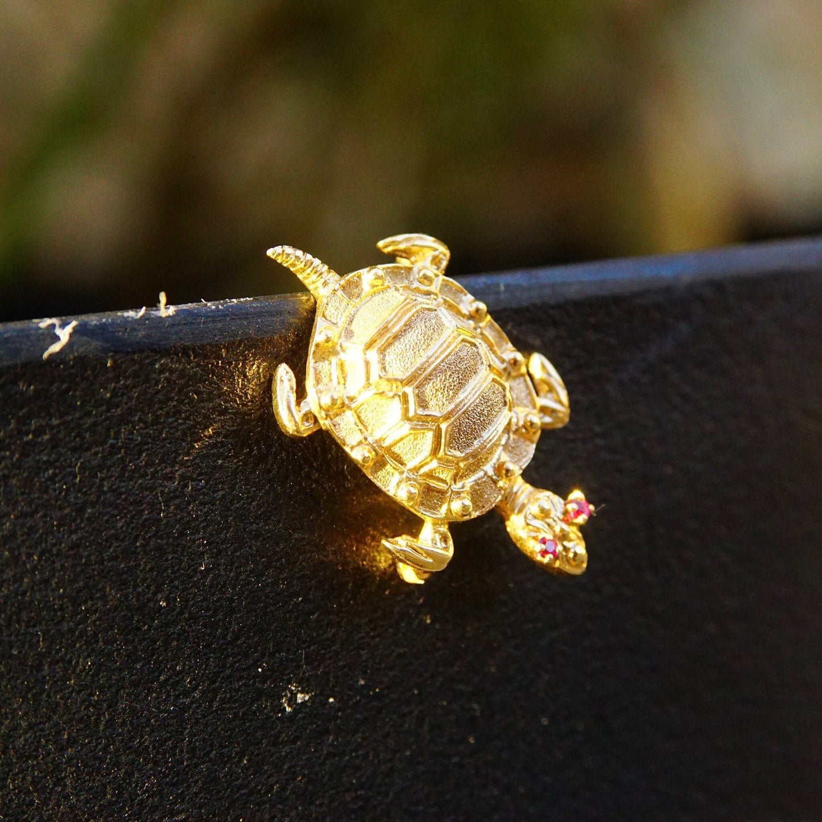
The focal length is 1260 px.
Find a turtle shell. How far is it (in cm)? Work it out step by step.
Position in the image: (420, 388)
Opposite edges: (348, 275), (494, 504)
Span in pixels = √((494 - 348)² + (504 - 275)²) = 272 px
Physical span ≈ 1.5 cm
Depth = focal length · physical span / span in pixels = 1260 · 1.5 / 272 = 6.9 cm
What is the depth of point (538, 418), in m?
0.074
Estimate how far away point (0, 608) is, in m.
0.066
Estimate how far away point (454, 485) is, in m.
0.071
